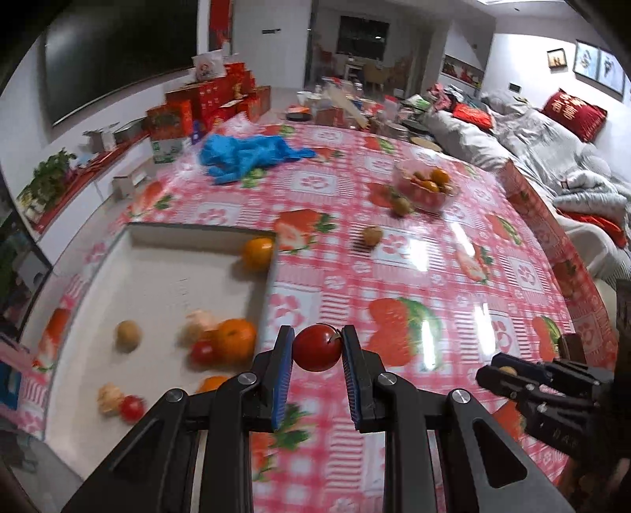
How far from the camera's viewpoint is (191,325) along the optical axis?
18.2 centimetres

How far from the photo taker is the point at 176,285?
0.759 ft

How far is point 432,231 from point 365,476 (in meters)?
0.328

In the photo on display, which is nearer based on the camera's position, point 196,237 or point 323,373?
point 323,373

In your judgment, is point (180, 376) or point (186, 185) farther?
point (186, 185)

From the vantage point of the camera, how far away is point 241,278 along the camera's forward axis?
0.812 feet

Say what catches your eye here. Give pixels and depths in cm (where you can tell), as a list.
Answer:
- red cherry tomato (316, 348): 11.2 cm
- blue plastic bag (249, 154): 38.1 cm
- pink strawberry tablecloth (434, 284): 27.1 cm
- sofa (552, 138)
- white tray (158, 276): 23.5 cm

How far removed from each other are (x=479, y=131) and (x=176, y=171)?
83.13 inches

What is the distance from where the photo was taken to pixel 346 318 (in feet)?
0.764

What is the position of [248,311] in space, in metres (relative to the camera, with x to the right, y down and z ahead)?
(-0.066, 0.040, 0.225)

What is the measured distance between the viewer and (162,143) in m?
1.426

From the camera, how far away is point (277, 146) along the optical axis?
1.397 ft

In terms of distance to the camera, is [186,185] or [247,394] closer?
[247,394]

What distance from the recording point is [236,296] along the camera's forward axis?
0.233 m

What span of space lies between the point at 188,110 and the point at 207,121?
0.251 meters

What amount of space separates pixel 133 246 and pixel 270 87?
301.1cm

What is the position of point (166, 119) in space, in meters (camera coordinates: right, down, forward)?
(-1.106, -1.103, 1.276)

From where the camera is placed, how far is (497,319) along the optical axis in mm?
241
